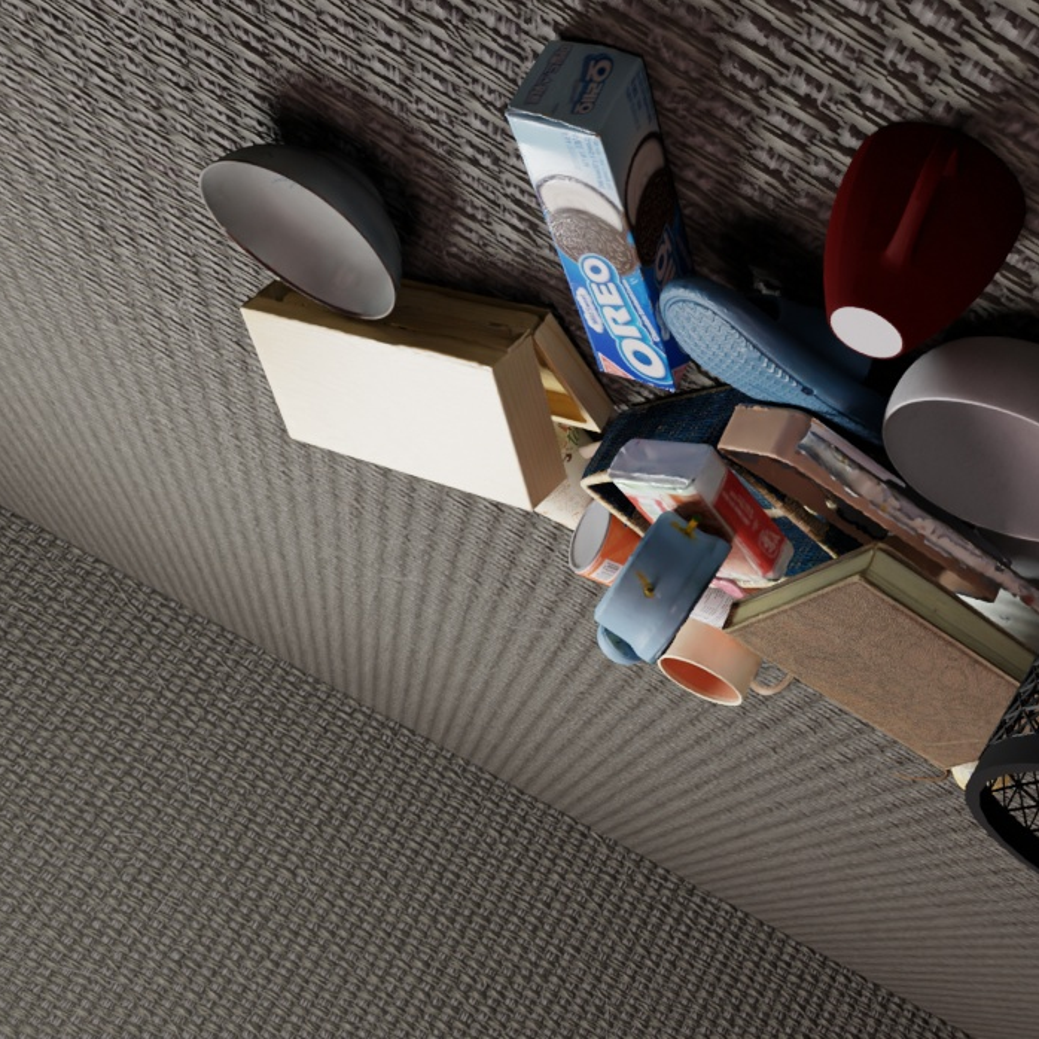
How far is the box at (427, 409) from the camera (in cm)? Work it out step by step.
Endpoints: (241, 313), (605, 424)
Actual span: about 28.2 cm
Span in pixels = sqrt((605 - 241)^2 + (424 - 313)^2) = 381 px
Focal length: about 1370 px
Depth = focal length * actual span / span in pixels = 1370 * 28.2 / 381 = 101.4 cm
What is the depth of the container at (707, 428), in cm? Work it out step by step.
Endpoints: (587, 461), (857, 545)
Actual span: about 19.9 cm
Span in pixels = sqrt((857 - 587)^2 + (545 - 461)^2) = 283 px
Depth = focal length * actual span / span in pixels = 1370 * 19.9 / 283 = 96.3 cm
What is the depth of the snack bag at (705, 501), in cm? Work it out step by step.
Endpoints: (632, 439), (775, 582)
Actual span: about 13.0 cm
Span in pixels = sqrt((775 - 632)^2 + (582 - 439)^2) = 202 px
Depth = focal length * actual span / span in pixels = 1370 * 13.0 / 202 = 88.2 cm
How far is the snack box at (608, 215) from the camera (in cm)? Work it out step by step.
Endpoints: (562, 40), (648, 386)
Actual span: about 19.9 cm
Span in pixels = sqrt((648 - 562)^2 + (386 - 40)^2) = 357 px
Depth = focal length * actual span / span in pixels = 1370 * 19.9 / 357 = 76.4 cm
